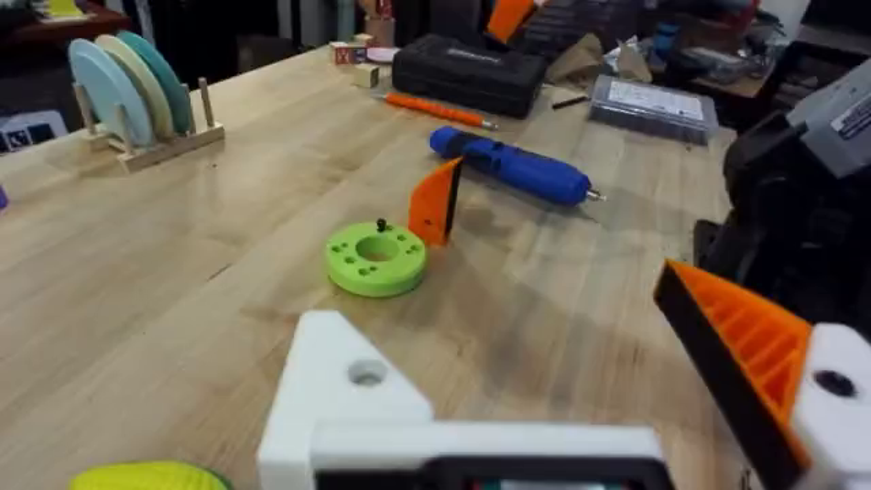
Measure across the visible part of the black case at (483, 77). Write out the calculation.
True span ~ 22.9 cm
Edges: (395, 59), (538, 89)
Apparent span = sqrt((538 - 395)**2 + (89 - 59)**2) = 146 px
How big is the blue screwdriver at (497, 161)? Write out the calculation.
True span ~ 22.2 cm
Edges: (431, 139), (605, 197)
Apparent span = sqrt((605 - 431)**2 + (197 - 139)**2) = 183 px
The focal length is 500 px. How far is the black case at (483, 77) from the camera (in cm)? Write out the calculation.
Distance from the camera = focal length * true span / apparent span = 500 * 22.9 / 146 = 78.4 cm
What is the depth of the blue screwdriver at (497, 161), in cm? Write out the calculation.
Distance from the camera = focal length * true span / apparent span = 500 * 22.2 / 183 = 60.7 cm
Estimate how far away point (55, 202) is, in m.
0.468
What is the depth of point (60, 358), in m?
0.328
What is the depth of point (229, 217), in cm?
47.8
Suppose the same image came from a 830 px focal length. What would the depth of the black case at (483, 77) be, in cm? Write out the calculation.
Distance from the camera = focal length * true span / apparent span = 830 * 22.9 / 146 = 130.2 cm
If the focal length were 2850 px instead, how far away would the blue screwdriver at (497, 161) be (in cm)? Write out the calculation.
Distance from the camera = focal length * true span / apparent span = 2850 * 22.2 / 183 = 345.7 cm
